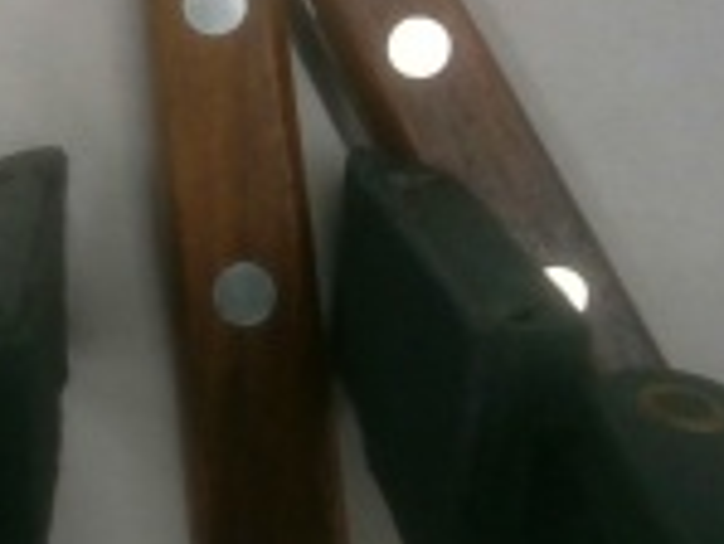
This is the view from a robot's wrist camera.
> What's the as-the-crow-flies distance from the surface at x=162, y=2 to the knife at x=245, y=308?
0.028 m
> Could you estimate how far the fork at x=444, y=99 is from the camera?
0.104 m
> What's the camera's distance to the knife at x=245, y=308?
0.090 m
